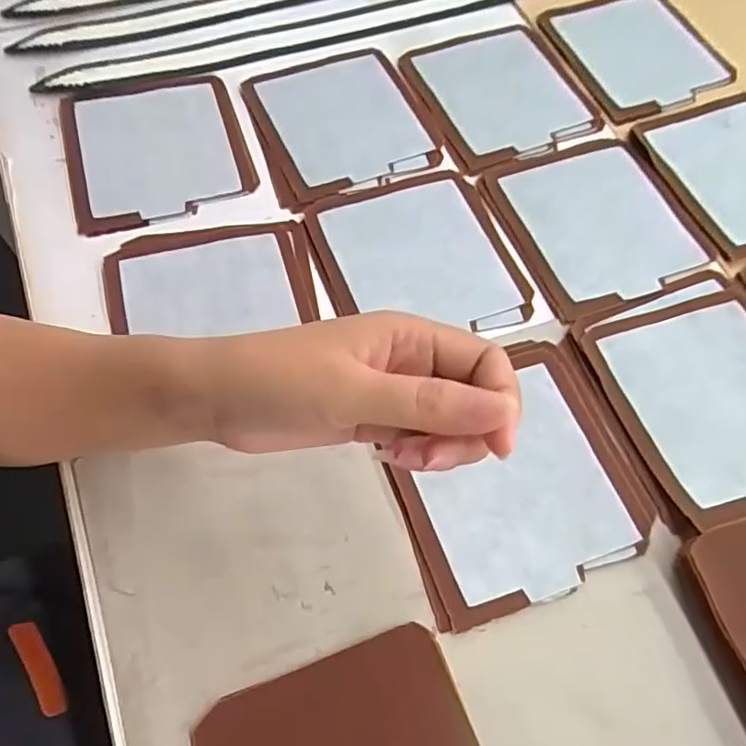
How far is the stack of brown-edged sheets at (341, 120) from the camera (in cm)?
45.2
